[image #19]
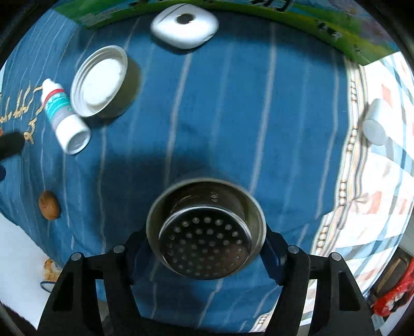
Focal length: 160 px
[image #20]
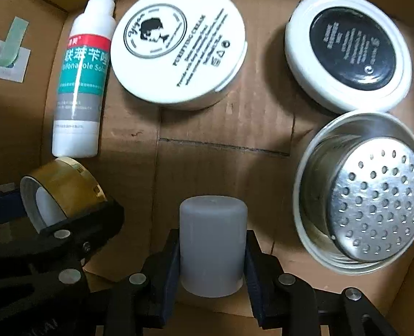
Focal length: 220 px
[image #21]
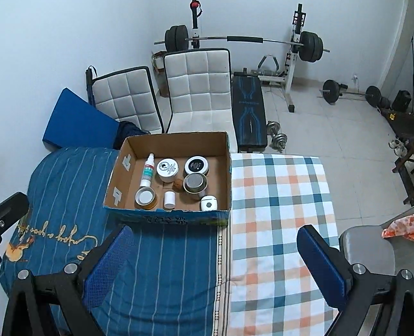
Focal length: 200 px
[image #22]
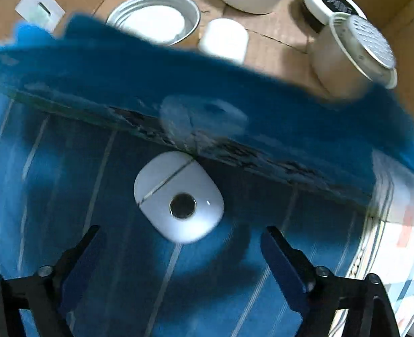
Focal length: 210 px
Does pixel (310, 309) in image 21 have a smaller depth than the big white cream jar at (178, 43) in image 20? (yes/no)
No.
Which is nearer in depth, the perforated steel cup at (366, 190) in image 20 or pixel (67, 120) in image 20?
perforated steel cup at (366, 190) in image 20
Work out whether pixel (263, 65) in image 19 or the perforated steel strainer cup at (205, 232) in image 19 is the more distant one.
pixel (263, 65) in image 19
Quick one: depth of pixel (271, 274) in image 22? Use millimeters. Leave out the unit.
116
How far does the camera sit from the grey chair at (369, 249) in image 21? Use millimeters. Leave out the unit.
631
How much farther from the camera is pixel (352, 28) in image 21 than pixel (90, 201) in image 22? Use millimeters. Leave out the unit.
1226
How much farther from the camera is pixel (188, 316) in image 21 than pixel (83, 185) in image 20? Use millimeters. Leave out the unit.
273
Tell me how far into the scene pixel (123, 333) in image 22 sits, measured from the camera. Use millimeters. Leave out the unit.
103
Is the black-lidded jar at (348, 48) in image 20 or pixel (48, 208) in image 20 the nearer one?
black-lidded jar at (348, 48) in image 20
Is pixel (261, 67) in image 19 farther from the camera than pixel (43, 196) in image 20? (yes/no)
No.
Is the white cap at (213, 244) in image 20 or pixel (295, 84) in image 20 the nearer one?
white cap at (213, 244) in image 20
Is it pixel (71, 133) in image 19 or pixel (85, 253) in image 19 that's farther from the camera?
pixel (85, 253) in image 19
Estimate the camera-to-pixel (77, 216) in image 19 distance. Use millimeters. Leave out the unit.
128
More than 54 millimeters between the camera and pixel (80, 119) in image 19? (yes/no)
Yes.
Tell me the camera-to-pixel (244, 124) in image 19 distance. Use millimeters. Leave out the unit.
101
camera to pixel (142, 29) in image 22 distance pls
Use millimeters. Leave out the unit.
117
